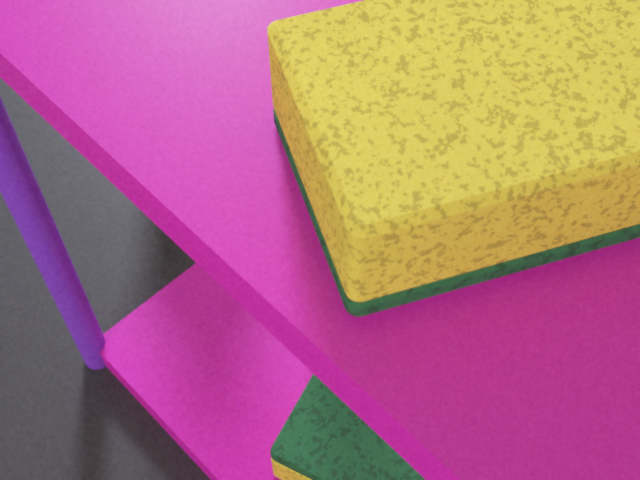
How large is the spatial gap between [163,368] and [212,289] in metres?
0.052

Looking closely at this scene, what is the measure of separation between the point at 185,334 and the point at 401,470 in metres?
0.139

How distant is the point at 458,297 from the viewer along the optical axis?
219 millimetres

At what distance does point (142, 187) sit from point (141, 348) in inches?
9.96

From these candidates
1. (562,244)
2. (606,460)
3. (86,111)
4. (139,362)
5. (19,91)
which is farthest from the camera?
(139,362)

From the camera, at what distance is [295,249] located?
0.746 ft

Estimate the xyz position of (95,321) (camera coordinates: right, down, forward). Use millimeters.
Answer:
(-112, 41, 461)

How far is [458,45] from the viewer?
216 millimetres

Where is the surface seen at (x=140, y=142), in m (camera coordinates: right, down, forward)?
(-0.048, -0.026, 0.247)

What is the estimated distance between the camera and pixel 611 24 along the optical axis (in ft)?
0.719

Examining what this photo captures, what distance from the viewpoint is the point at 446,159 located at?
0.197m

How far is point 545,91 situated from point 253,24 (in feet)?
0.326

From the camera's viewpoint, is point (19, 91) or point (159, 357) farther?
point (159, 357)

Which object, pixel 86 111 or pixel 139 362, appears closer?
pixel 86 111

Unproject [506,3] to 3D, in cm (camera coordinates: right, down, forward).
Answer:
(4.5, -5.7, 22.3)

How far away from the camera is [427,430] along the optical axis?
0.660 ft

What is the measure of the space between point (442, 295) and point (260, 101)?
7.7 cm

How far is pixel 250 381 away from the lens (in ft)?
1.535

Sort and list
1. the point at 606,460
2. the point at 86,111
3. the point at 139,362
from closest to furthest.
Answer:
the point at 606,460 < the point at 86,111 < the point at 139,362

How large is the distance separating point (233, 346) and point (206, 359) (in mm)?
15

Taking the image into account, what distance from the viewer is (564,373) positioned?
20.8 centimetres

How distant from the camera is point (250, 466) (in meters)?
0.443

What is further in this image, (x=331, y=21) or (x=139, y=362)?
(x=139, y=362)
